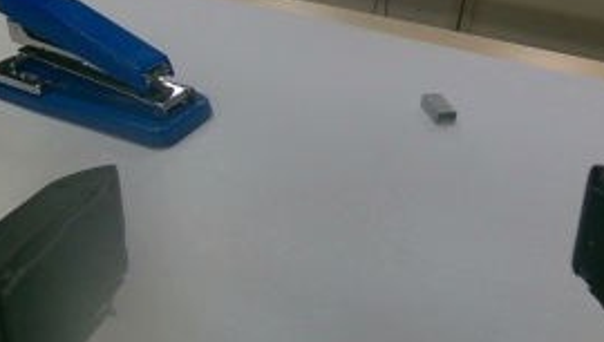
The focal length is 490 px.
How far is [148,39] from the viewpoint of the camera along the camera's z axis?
14.58 inches

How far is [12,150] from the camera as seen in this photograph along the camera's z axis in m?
0.25

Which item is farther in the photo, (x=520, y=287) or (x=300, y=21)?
(x=300, y=21)

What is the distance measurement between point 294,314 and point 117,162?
0.12m

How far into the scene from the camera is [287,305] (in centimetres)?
18.0

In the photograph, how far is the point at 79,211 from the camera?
7.6 centimetres

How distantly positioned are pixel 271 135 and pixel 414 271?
115 millimetres

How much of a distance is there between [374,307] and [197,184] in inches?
4.02

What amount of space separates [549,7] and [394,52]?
119.1 centimetres

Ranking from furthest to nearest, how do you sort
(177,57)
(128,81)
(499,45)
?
1. (499,45)
2. (177,57)
3. (128,81)

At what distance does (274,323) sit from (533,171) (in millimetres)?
164

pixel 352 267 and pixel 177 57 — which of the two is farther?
pixel 177 57

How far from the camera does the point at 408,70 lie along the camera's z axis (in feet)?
1.15

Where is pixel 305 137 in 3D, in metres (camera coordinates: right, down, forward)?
(0.002, -0.019, 0.272)

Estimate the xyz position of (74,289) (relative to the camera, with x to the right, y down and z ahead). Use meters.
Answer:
(-0.035, 0.018, 0.075)

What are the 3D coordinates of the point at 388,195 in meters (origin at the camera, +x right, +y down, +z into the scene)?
(0.041, 0.012, 0.232)

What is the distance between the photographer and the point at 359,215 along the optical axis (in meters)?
0.22

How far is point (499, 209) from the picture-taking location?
0.23 meters

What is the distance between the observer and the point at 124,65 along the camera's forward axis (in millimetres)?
252

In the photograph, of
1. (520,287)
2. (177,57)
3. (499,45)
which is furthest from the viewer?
(499,45)

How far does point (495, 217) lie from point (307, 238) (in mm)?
88

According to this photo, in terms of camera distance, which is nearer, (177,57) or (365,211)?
(365,211)

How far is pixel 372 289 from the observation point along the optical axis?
18.7cm
